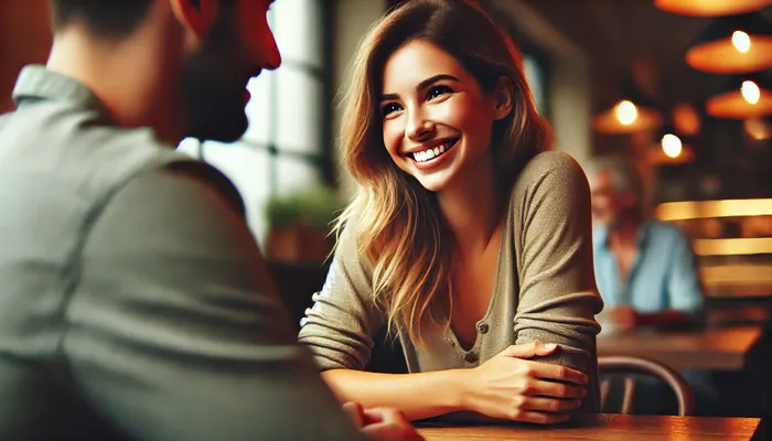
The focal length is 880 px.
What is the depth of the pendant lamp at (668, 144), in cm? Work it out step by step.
Endpoints: (647, 152), (694, 152)
Physical size ~ 19.6 cm
Size in the image = 694 - 647 = 47 px
Distance = focal length * physical size / size in the image = 880 * 19.6 / 47 = 367.0 cm
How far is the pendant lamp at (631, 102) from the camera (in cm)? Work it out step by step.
Endpoints: (595, 130), (639, 89)
Physical size ~ 26.0 cm
Size in the image = sqrt((639 - 595)**2 + (130 - 89)**2) = 60 px
Distance = focal length * physical size / size in the image = 880 * 26.0 / 60 = 381.3 cm
